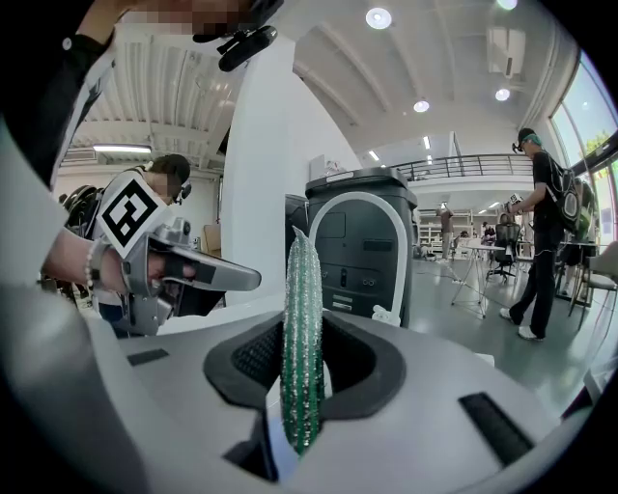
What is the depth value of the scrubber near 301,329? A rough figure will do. approx. 8 centimeters
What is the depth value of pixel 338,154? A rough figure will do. approx. 262 centimeters
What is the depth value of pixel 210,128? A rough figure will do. approx. 178 centimeters
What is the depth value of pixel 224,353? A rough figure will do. approx. 5 centimeters
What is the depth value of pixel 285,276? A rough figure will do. approx. 67 centimeters
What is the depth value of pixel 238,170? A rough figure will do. approx. 49 centimeters
